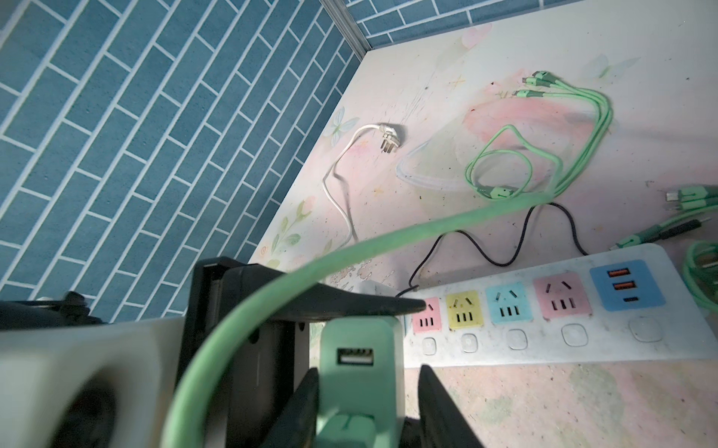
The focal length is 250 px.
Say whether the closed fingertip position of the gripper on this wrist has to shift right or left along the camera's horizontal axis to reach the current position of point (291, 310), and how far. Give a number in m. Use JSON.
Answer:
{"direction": "left", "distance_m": 0.029}

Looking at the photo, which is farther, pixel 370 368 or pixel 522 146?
pixel 522 146

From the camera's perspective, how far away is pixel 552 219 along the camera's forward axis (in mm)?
272

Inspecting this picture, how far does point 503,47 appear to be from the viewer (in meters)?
0.398

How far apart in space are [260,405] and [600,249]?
30.4 centimetres

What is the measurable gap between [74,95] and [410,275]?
2.002ft

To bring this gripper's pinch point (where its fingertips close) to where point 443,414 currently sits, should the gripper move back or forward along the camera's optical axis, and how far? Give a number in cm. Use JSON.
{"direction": "back", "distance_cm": 2.5}

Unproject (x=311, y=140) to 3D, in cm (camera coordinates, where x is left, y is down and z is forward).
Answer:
(15.2, -24.9, 71.5)

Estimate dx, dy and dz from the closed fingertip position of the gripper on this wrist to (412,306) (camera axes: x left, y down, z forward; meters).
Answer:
(-0.022, -0.020, 0.018)

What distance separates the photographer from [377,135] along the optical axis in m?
0.511

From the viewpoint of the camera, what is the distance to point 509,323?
0.237 meters

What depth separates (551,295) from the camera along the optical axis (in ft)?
0.741

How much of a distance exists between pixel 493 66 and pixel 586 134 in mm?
187

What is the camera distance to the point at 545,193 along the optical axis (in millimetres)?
282

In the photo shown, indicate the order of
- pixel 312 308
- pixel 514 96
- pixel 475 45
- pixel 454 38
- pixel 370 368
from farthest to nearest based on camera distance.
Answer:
pixel 454 38 → pixel 475 45 → pixel 514 96 → pixel 312 308 → pixel 370 368

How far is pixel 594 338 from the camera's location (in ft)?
0.654

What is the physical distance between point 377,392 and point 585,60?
43.6 cm

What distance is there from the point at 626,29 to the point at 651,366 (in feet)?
1.151

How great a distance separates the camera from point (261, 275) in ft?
0.351

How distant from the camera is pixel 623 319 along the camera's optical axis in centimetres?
19.4

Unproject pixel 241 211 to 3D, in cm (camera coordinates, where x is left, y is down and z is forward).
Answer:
(32.0, -5.5, 64.9)

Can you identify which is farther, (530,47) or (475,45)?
(475,45)

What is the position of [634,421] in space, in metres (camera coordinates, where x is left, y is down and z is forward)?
(-0.205, 0.133, 0.191)

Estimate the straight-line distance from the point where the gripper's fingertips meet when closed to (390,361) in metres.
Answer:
0.021

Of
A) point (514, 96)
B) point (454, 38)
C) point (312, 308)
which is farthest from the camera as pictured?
point (454, 38)

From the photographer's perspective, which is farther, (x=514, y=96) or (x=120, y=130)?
(x=120, y=130)

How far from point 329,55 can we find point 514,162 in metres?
0.578
